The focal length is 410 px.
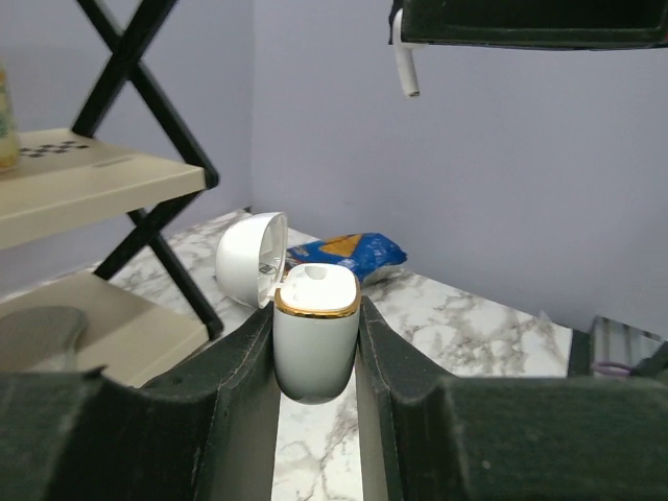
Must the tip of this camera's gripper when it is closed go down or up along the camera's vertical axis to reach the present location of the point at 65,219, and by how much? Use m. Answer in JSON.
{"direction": "up", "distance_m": 0.046}

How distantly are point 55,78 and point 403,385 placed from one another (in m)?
0.681

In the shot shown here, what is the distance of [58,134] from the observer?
496 mm

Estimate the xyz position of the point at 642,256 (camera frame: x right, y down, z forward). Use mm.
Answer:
(456, 1, 604)

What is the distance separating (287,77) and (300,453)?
0.692 meters

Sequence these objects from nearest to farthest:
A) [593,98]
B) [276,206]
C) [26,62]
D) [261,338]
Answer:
[261,338]
[26,62]
[593,98]
[276,206]

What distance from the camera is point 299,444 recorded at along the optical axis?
41.1 cm

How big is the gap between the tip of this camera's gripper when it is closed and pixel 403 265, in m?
0.683

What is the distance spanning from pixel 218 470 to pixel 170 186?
36.7 cm

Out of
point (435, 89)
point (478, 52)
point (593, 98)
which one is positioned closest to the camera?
point (593, 98)

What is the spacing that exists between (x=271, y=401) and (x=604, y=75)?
65.2cm

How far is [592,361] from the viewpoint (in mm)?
577

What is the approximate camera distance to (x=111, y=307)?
52.8 cm

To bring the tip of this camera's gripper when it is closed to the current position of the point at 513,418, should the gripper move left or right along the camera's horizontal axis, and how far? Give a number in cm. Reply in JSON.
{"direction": "right", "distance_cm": 2.1}

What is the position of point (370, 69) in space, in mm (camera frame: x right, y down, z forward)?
(59, -330, 722)

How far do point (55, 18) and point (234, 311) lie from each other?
1.502ft

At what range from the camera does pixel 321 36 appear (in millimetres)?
747

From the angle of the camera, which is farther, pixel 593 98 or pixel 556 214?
pixel 556 214

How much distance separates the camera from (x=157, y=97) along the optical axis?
436 millimetres

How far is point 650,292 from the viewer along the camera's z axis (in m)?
0.615

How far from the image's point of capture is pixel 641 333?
2.101 feet

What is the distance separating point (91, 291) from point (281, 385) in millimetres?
553

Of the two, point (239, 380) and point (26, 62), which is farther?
point (26, 62)

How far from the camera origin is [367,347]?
9.7cm

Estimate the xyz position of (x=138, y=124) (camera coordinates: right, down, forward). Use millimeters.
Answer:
(-335, -221, 685)

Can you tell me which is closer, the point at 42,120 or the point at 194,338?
the point at 194,338

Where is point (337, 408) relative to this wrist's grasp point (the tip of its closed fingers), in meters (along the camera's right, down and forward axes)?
(0.007, 0.152, 0.307)
